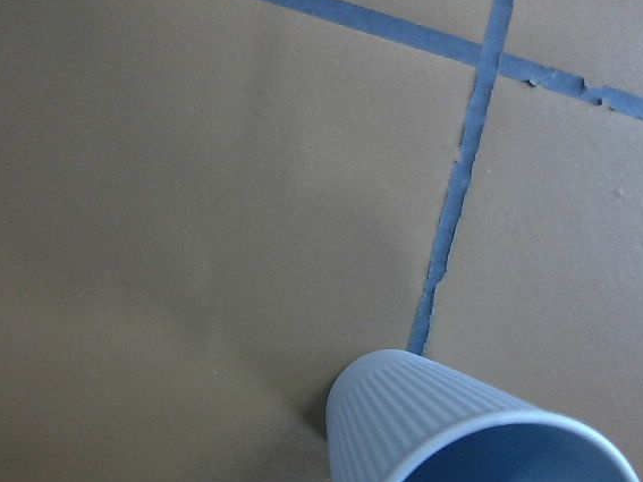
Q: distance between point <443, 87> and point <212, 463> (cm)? Estimated: 19.1 centimeters.
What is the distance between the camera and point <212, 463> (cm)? Looks like 22.6 centimeters.
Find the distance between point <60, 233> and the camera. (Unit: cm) Looks like 20.9 centimeters.
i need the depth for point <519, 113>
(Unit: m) 0.238 meters, roughly.
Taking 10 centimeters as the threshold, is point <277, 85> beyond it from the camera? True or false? True
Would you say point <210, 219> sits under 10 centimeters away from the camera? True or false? False
